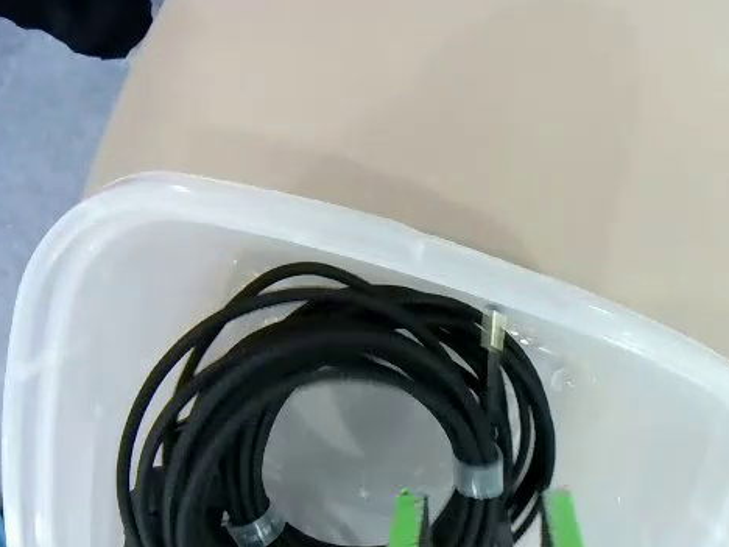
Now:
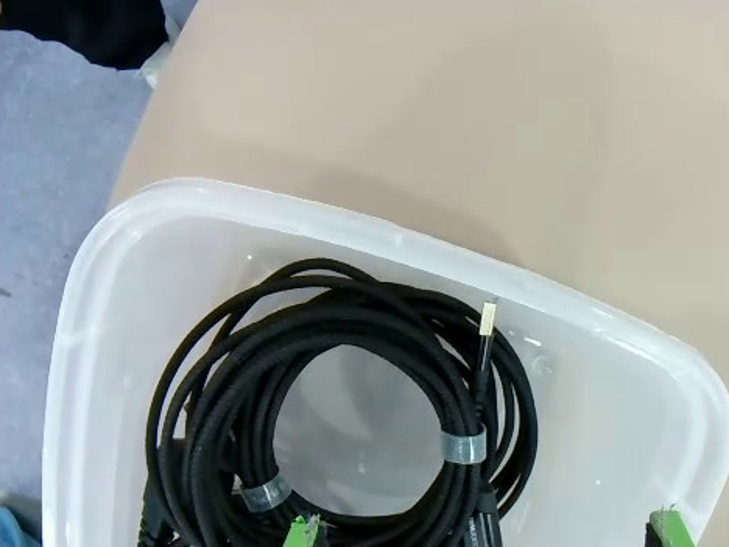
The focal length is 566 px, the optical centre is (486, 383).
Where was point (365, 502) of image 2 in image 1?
[370, 529]
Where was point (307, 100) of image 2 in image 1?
[301, 83]
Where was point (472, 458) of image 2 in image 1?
[491, 492]
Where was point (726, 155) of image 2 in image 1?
out of view
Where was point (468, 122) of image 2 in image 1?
[481, 109]
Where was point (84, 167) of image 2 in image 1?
[70, 160]
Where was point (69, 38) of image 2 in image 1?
[52, 26]
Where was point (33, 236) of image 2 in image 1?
[18, 231]
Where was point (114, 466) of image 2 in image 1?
[89, 503]
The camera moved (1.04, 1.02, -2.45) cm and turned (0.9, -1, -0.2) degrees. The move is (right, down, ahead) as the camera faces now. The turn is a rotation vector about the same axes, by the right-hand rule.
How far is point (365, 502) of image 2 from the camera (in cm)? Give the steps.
Match in image 1: (370, 529)
Lens distortion: small
Without the rotation = (370, 529) rotated by (-0.9, 1, 0.2) degrees = (379, 538)
Parallax in y = 538 - 502 = 36 px
Pixels from centre = 538 - 383 = 155 px
Depth = (focal length * move down - pixels from centre * move ahead) / parallax = (566 * 1.02 - 155 * (-2.45)) / 36 = (577.32 - (-379.75)) / 36 = 957.07 / 36 = 26.6 cm
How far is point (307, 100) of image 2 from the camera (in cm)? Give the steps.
Match in image 1: (301, 83)
Lens distortion: too large to triangulate
Estimated depth: about 22.0 cm
